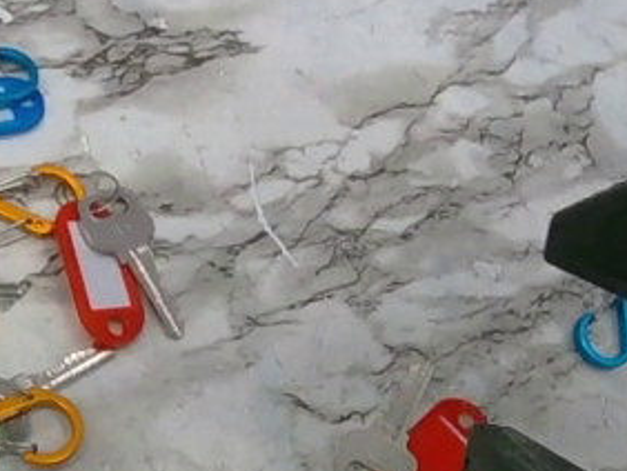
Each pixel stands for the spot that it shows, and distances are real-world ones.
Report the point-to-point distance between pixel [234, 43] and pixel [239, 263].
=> 8.9 centimeters
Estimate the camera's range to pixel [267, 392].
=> 27.1 centimeters
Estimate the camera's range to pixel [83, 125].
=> 29.3 centimeters
